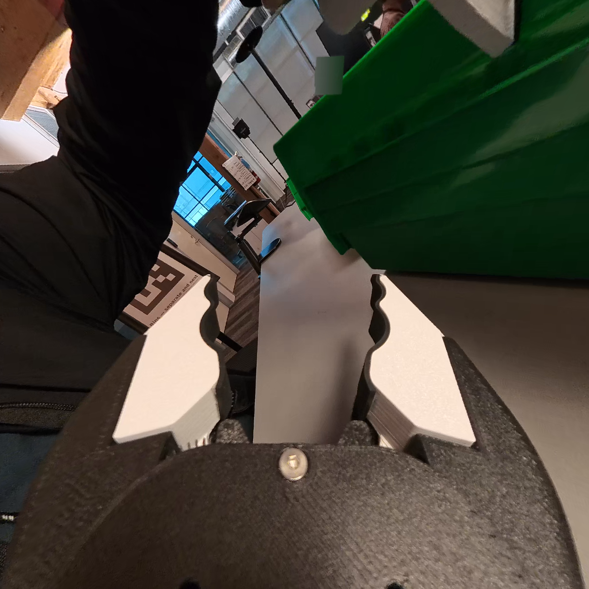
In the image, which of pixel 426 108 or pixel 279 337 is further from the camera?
pixel 279 337

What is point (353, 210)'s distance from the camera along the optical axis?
185 millimetres

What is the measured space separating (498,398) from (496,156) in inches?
3.78

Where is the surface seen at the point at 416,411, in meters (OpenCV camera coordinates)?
(0.032, 0.031, 0.065)

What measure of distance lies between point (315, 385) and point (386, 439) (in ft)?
0.457

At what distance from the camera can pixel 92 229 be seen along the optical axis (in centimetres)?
28.9

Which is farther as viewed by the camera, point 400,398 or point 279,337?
point 279,337

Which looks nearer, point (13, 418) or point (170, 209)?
point (13, 418)

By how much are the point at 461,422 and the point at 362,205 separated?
14.8 centimetres

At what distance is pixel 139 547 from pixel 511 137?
157 millimetres

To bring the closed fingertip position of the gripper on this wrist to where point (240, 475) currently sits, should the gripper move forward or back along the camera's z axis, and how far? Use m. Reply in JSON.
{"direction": "back", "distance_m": 0.104}

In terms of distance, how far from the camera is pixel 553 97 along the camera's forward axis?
0.080 m

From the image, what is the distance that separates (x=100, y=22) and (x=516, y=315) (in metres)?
0.338

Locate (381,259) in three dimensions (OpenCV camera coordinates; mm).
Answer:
(75, -30, 213)

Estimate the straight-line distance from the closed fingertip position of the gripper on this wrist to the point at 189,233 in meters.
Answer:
4.394

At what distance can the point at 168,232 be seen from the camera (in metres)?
0.386

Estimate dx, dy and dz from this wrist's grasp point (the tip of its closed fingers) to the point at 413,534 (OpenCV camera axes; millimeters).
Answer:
(22, 56, -111)

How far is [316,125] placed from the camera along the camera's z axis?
15.2cm

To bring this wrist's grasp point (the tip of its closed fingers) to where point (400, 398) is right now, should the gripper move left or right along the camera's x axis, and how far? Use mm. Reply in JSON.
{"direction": "right", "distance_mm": 31}

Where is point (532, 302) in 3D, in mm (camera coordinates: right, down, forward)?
(129, 4, 134)

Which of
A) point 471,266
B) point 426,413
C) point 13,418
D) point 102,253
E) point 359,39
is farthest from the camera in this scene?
point 359,39

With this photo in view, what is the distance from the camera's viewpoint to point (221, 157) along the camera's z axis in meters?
2.657

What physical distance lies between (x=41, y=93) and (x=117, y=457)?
16.097ft

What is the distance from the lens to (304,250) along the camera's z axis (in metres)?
0.426

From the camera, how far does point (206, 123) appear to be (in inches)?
10.64

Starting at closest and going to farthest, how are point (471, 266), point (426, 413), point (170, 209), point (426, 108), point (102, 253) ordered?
point (426, 413), point (426, 108), point (471, 266), point (102, 253), point (170, 209)

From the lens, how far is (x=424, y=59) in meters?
0.100
